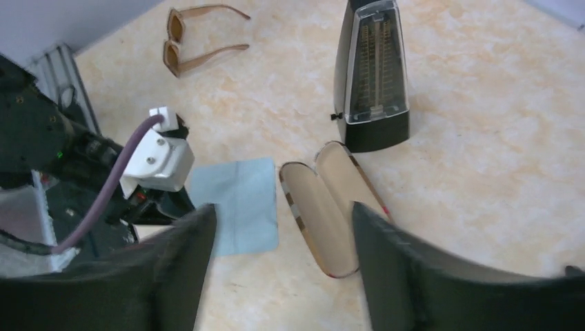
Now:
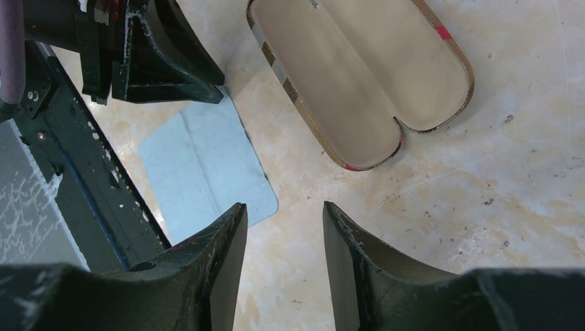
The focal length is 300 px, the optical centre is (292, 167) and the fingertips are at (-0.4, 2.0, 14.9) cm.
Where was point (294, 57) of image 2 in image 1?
[304, 205]
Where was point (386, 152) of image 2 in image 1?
[350, 269]
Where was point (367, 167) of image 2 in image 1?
[340, 277]
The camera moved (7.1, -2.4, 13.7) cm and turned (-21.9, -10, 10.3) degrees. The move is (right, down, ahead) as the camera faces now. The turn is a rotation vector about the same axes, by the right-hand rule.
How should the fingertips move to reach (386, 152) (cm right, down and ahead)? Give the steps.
In image 1: (350, 269)
Lens distortion: small
Without the rotation = (350, 269) rotated by (21.9, 10, -10.3) degrees = (410, 136)
Parallax in x = 410 - 386 = 24 px
Pixels from centre = 410 - 292 = 118 px
Depth = (focal length · move right - pixels from centre · move ahead) / parallax = (300 · 7.1 - 118 · 13.7) / 24 = (2130 - 1616.6) / 24 = 513.4 / 24 = 21.4 cm
Right of the camera = (x - centre x) · depth / focal length = (386 - 292) · 21.4 / 300 = 6.7 cm
Down from the camera = (y - centre y) · depth / focal length = (152 - 167) · 21.4 / 300 = -1.1 cm
Offset = (right, down, depth) - fingertips = (6.7, -1.1, 21.4) - (-0.4, 2.0, 14.9) = (7.1, -3.1, 6.5) cm
Between the fingers? no
